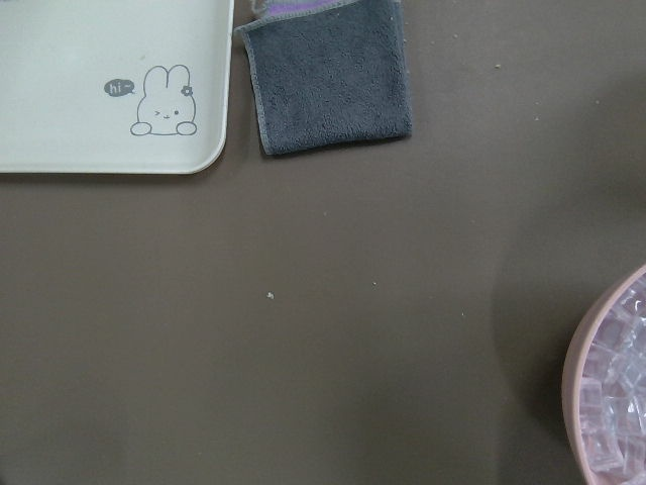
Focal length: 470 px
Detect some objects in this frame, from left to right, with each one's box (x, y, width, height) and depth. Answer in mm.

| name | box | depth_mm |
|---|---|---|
| white tray | [0, 0, 233, 173] | 414 |
| gray cloth | [237, 0, 175, 155] | 377 |
| pink bowl | [561, 265, 85, 220] | 269 |
| clear plastic cube | [579, 378, 24, 30] | 289 |
| clear plastic cube | [579, 407, 29, 26] | 289 |
| clear plastic cube | [583, 430, 40, 43] | 289 |
| clear plastic cube | [583, 344, 44, 40] | 288 |
| clear plastic cube | [594, 311, 38, 42] | 287 |
| clear plastic cube | [603, 381, 31, 16] | 287 |
| clear plastic cube | [605, 397, 37, 40] | 288 |

